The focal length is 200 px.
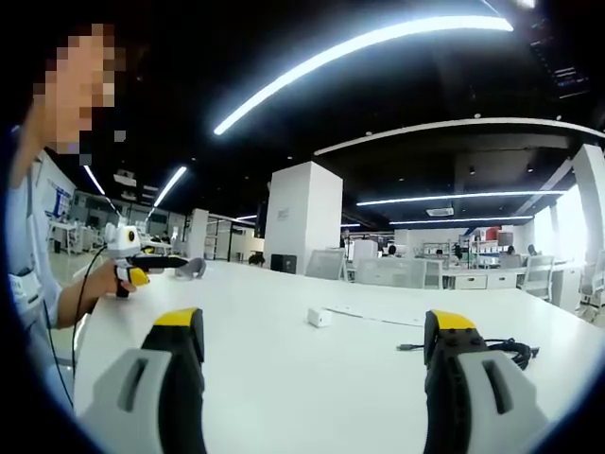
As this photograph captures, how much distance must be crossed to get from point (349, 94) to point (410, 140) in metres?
1.376

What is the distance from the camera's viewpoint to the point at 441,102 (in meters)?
1.858

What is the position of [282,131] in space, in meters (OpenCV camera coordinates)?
(-0.514, -1.558, 2.979)

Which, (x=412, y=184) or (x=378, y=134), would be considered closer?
(x=378, y=134)

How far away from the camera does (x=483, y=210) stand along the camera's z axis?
466.2cm

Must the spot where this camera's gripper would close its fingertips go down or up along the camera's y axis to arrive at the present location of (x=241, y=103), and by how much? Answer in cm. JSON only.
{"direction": "up", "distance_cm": 161.6}

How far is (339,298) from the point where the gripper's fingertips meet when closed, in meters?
0.608

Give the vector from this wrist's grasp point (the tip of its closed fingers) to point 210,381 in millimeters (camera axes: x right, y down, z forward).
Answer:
(-125, 115, 19)

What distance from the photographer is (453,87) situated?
1542mm

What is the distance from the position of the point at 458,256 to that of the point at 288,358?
588.9 cm

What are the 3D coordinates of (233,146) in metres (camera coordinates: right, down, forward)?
(-1.498, -1.524, 3.324)

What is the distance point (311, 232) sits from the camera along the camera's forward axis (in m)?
3.430

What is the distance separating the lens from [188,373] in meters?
0.054

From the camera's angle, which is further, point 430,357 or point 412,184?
point 412,184

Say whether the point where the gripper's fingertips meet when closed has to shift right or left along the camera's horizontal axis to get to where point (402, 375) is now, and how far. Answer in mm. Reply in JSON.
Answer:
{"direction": "right", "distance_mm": 102}

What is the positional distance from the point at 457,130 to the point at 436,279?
2298 mm

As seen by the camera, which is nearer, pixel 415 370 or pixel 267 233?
pixel 415 370

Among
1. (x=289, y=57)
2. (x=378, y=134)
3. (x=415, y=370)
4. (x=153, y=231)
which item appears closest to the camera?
(x=415, y=370)

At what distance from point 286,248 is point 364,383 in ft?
10.941

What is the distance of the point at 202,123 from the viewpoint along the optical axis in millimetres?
2625

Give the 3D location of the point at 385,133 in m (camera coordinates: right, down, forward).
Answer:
(1.098, -1.430, 2.683)

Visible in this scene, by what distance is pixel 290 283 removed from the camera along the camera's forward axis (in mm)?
1002

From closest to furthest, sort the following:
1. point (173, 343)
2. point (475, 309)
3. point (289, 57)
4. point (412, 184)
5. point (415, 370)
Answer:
point (173, 343) → point (415, 370) → point (475, 309) → point (289, 57) → point (412, 184)

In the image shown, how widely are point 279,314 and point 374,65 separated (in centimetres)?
247.1

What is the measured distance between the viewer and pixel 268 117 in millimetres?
2637

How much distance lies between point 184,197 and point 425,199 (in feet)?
23.373

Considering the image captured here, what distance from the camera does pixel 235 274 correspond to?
1098mm
